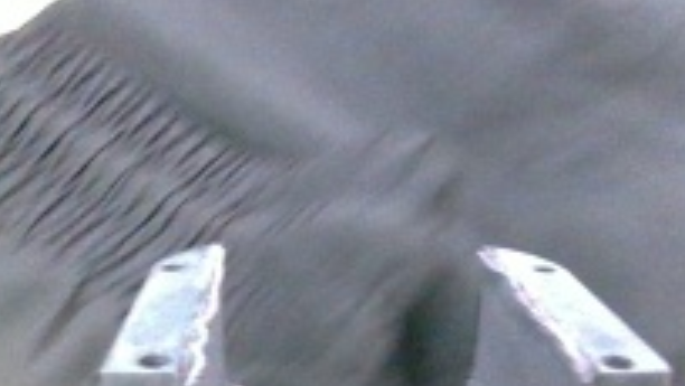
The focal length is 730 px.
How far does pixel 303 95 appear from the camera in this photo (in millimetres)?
210

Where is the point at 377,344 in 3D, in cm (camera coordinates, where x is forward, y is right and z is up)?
(16.2, 0.8, -3.4)

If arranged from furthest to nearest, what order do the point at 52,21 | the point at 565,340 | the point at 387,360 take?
the point at 52,21
the point at 387,360
the point at 565,340

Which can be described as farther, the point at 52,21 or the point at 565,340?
the point at 52,21

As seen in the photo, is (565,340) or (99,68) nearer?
(565,340)

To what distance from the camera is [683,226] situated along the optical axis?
0.177m

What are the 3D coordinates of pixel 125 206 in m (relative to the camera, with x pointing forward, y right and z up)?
(0.192, -0.058, -0.004)

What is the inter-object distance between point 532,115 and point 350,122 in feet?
0.157

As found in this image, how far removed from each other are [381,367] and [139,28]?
0.129 metres

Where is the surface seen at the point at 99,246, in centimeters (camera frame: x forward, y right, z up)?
(18.5, -6.3, -1.4)

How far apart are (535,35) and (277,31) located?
7.4 cm

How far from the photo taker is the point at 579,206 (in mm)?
182

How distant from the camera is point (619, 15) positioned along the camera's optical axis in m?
0.212

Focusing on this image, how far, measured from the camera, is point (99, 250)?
0.184 metres

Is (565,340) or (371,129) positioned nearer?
(565,340)

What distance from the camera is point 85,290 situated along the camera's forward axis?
7.02 inches

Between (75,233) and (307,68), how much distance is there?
80mm

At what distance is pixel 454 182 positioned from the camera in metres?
0.191

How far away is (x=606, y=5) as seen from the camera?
0.701 ft

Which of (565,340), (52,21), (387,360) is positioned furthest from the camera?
(52,21)

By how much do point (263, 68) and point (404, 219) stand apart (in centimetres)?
6.7

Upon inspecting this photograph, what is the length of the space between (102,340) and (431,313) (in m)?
0.078

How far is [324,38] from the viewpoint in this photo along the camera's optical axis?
22.0cm
